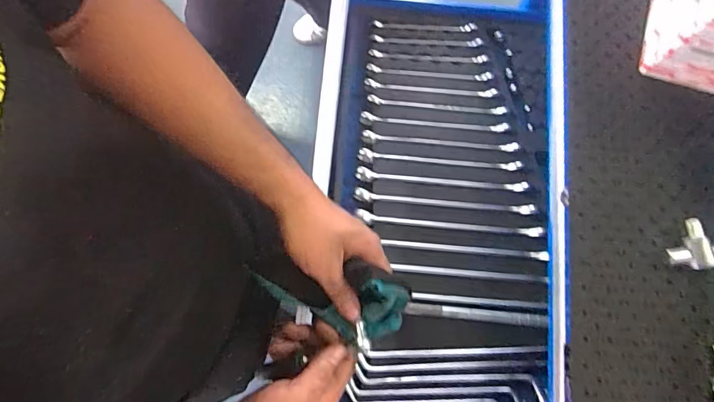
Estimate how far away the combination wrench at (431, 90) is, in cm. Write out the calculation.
Edges: (364, 84), (498, 94)
Real size parallel to the image plane ~ 18.5 cm
Apparent size = sqrt((498 - 364)**2 + (94 - 84)**2) = 134 px
Focal length ~ 440 px
Depth = focal length * real size / apparent size = 440 * 18.5 / 134 = 60.7 cm
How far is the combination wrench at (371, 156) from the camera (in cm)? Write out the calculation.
Edges: (357, 154), (520, 169)
Real size parallel to the image plane ~ 21.6 cm
Apparent size = sqrt((520 - 357)**2 + (169 - 154)**2) = 164 px
Depth = focal length * real size / apparent size = 440 * 21.6 / 164 = 58.0 cm
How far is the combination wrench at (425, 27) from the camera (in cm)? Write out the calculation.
Edges: (372, 25), (477, 28)
Real size parallel to the image plane ~ 14.8 cm
Apparent size = sqrt((477 - 372)**2 + (28 - 25)**2) = 105 px
Depth = focal length * real size / apparent size = 440 * 14.8 / 105 = 62.0 cm
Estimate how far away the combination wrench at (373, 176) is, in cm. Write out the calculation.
Edges: (356, 172), (528, 189)
Real size parallel to the image plane ~ 22.5 cm
Apparent size = sqrt((528 - 356)**2 + (189 - 172)**2) = 173 px
Depth = focal length * real size / apparent size = 440 * 22.5 / 173 = 57.2 cm
